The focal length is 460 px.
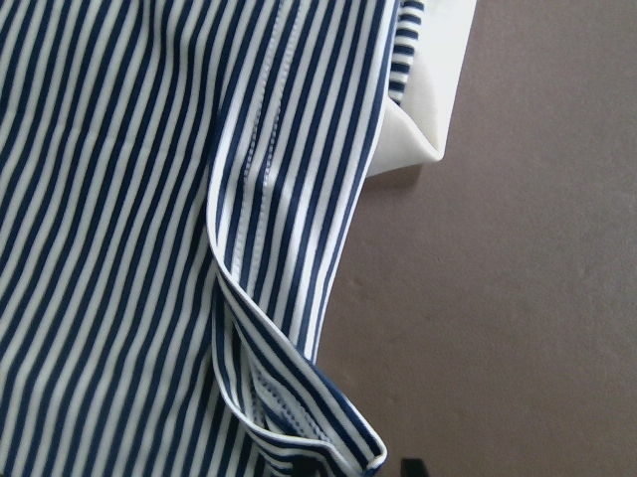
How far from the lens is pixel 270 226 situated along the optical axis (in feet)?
0.517

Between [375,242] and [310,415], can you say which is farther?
[375,242]

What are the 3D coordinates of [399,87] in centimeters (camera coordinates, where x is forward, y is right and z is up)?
(16.8, 2.9, 5.5)

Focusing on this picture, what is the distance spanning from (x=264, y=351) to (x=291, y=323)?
14 mm

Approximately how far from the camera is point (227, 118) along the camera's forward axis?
0.523 ft

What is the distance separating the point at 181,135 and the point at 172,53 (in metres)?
0.029

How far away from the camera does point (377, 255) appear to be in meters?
0.176

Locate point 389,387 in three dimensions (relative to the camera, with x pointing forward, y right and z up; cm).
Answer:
(17.2, 2.6, -5.6)

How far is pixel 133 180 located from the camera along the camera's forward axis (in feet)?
0.535

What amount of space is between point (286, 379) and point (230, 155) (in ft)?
0.253

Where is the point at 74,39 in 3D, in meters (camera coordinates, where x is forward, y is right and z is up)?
(0.162, -0.087, 0.070)

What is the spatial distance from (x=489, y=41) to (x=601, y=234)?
90 millimetres

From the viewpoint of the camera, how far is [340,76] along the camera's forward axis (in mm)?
162

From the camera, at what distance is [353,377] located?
0.171m

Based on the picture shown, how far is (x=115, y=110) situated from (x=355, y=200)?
0.091 meters

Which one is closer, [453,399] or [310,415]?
[310,415]

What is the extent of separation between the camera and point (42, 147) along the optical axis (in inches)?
6.40

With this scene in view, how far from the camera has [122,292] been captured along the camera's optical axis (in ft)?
0.527

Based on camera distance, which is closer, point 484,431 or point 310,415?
point 310,415

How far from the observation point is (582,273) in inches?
7.13
